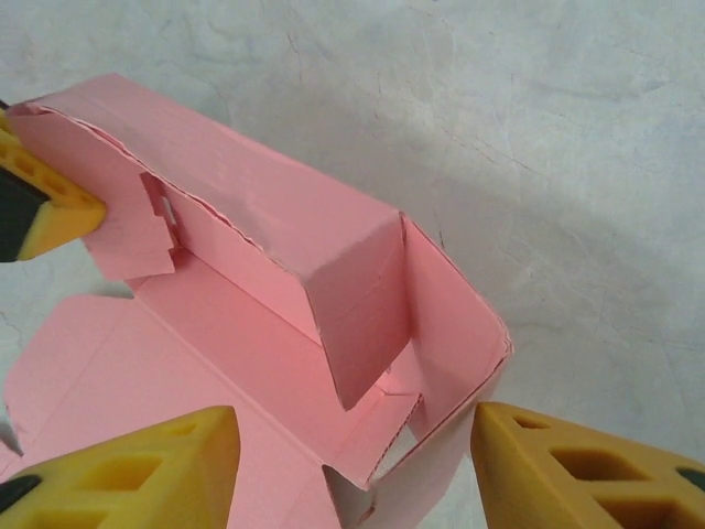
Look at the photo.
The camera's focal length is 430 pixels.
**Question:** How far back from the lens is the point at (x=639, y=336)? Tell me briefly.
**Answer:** Looks like 181 mm.

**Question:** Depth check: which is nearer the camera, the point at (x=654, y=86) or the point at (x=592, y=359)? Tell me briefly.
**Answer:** The point at (x=592, y=359), by the look of it.

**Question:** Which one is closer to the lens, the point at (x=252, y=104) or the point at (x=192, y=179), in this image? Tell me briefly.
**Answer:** That's the point at (x=192, y=179).

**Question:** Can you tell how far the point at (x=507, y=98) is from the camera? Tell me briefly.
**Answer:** I'd say 240 mm.

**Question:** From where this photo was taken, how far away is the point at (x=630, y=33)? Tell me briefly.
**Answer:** It's 236 mm away.

